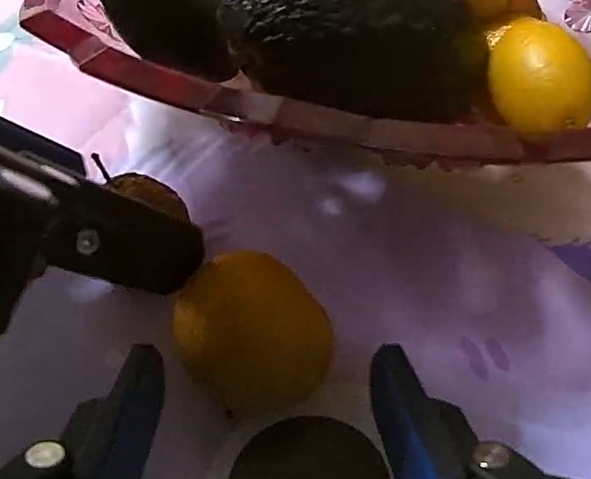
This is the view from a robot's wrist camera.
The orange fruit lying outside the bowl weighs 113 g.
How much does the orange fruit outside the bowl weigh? It weighs 113 g.
In this picture, how far from the camera is the point near <558, 317>? The point near <558, 317> sits about 15.0 cm away.
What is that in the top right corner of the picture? It is a shiny yellow citrus fruit that looks like a lemon.
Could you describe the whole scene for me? A rounded orange fruit rests on a pale purple surface, with dark gripper parts around it and a small brownish round item with a stem partly hidden at the left. Behind it, a reddish glass bowl holds dark, bumpy-skinned produce and a bright yellow fruit. The light is dim and uneven, with soft shadows across the surface.
Compute the norm of the vector from the point near <558, 317> to the loose orange near <253, 333>. roughly 10.4 cm
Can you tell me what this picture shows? It shows a close-up of an orange-coloured fruit between dark gripper parts, with a reddish glass bowl of fruit behind it.
